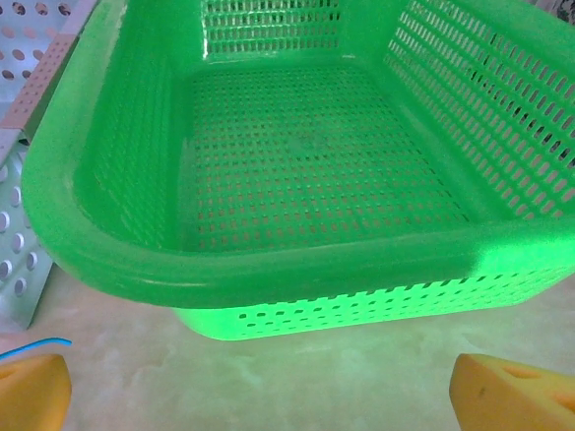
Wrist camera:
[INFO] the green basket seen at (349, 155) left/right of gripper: Right.
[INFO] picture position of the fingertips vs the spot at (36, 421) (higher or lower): Higher.
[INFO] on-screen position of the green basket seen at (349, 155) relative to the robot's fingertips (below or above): Above.
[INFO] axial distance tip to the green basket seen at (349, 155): 21 centimeters.
